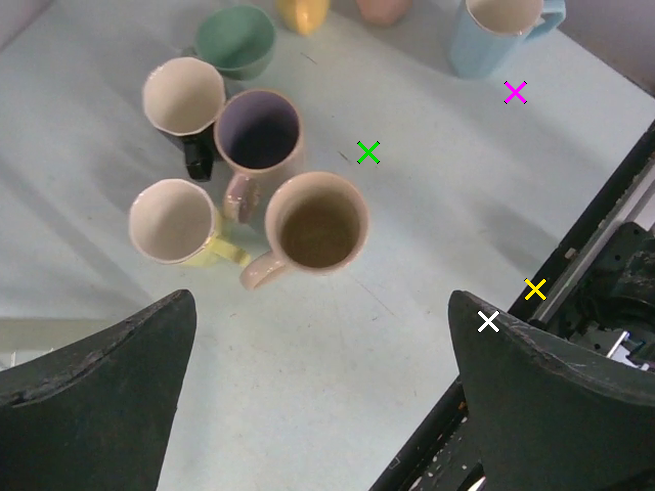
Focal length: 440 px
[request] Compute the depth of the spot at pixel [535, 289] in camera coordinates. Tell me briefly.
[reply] 530 millimeters, roughly.
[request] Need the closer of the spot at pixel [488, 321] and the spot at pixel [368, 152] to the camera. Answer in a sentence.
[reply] That's the spot at pixel [488, 321].
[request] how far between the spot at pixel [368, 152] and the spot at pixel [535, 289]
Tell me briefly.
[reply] Around 263 millimeters, point to point.
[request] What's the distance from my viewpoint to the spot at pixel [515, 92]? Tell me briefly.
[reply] Roughly 558 millimeters from the viewpoint.
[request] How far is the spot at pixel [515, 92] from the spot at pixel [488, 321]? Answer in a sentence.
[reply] It's about 531 millimeters.
